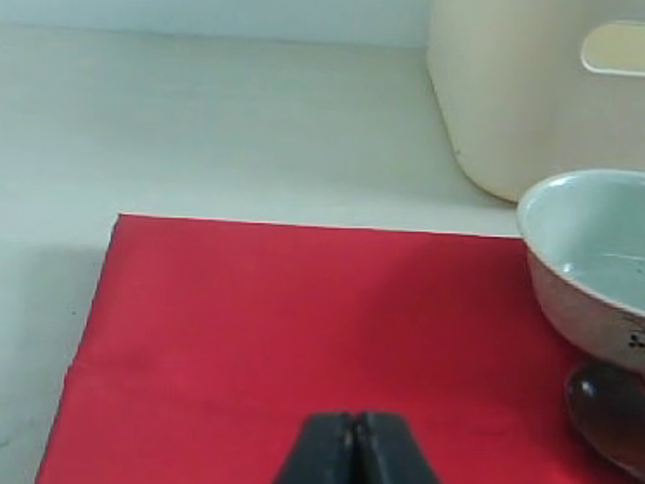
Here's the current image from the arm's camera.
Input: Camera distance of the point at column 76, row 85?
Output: 591 millimetres
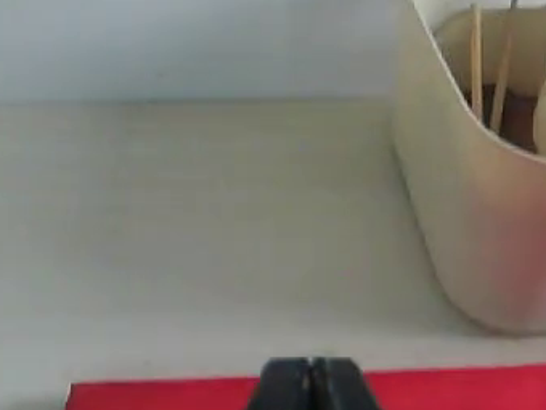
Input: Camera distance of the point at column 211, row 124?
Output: 610 millimetres
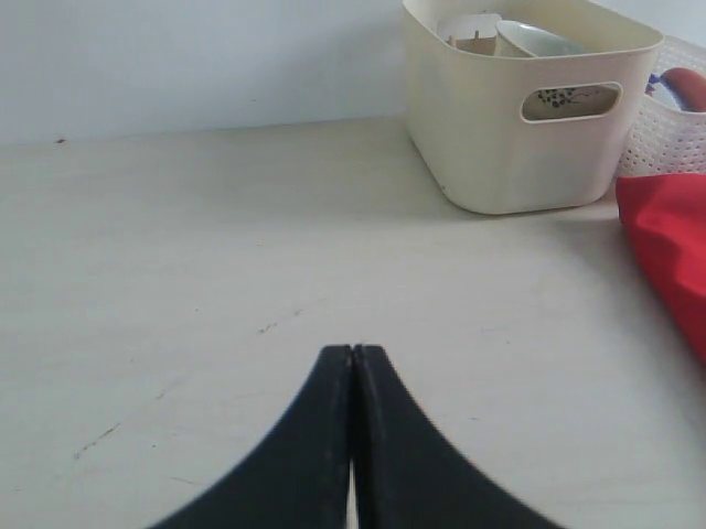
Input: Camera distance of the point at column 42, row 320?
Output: 395 millimetres
